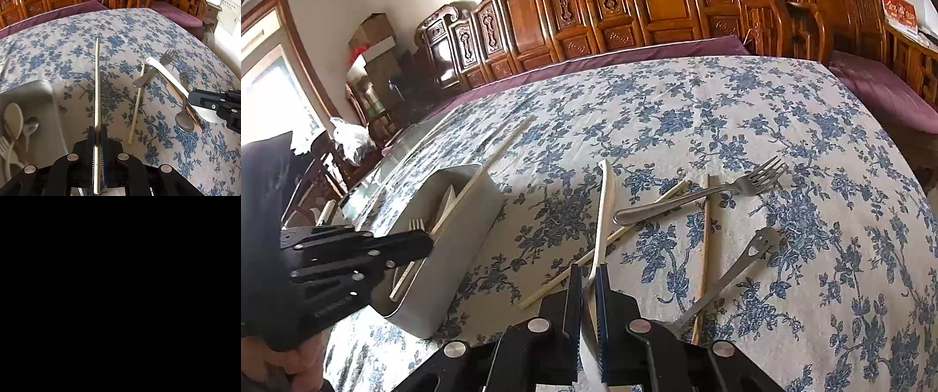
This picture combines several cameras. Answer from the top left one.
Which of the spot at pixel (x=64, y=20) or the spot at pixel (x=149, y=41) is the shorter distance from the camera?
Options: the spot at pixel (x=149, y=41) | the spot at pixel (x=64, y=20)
the spot at pixel (x=149, y=41)
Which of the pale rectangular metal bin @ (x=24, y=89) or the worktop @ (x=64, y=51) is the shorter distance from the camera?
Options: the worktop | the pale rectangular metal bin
the pale rectangular metal bin
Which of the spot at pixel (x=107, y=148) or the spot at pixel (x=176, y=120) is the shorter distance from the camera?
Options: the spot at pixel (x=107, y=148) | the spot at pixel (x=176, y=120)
the spot at pixel (x=107, y=148)
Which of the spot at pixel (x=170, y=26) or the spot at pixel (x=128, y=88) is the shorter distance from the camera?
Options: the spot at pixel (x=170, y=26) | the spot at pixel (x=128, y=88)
the spot at pixel (x=128, y=88)
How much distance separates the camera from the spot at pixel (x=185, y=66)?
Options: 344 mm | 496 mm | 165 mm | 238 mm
344 mm
